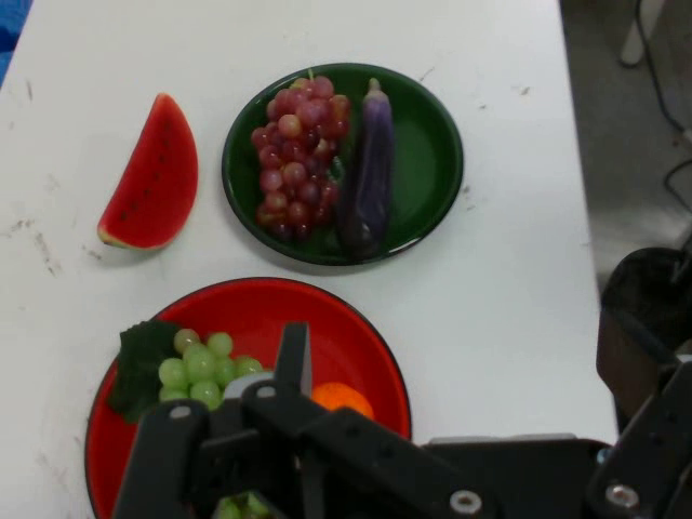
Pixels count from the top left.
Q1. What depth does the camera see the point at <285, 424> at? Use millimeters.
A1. Approximately 122 millimeters.

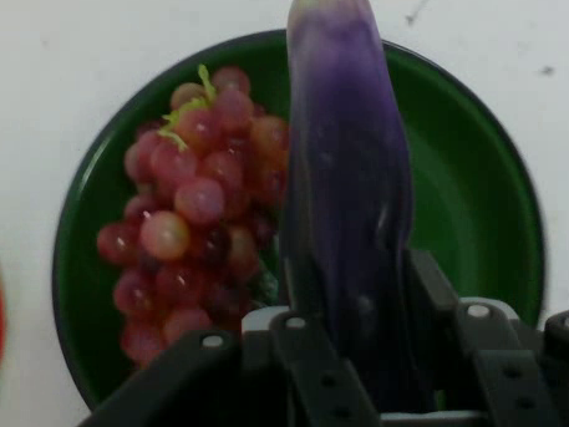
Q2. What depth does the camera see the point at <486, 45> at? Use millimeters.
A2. Approximately 386 millimeters.

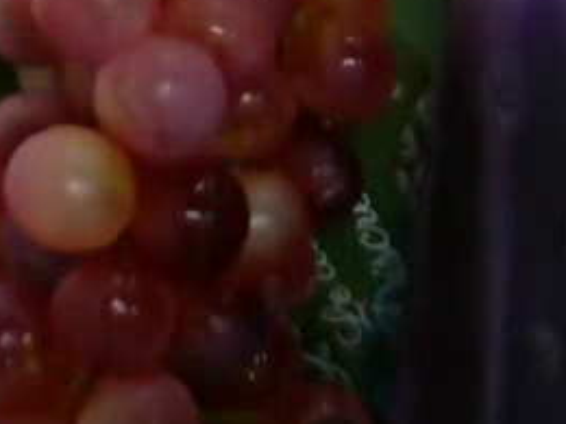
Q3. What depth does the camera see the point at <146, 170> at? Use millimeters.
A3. Approximately 225 millimeters.

